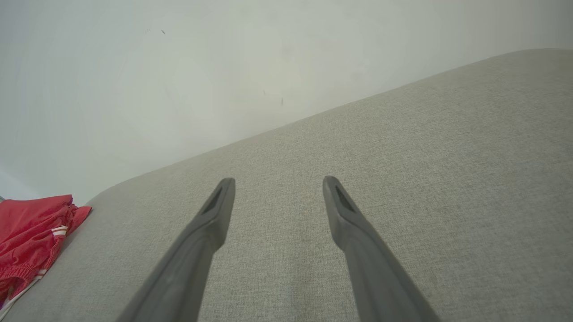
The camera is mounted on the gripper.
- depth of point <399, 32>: 46.1 cm
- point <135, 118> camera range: 63.4 cm
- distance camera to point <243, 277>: 19.8 cm
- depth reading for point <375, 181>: 21.8 cm
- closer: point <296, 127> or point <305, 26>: Point <296, 127>
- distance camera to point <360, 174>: 23.4 cm
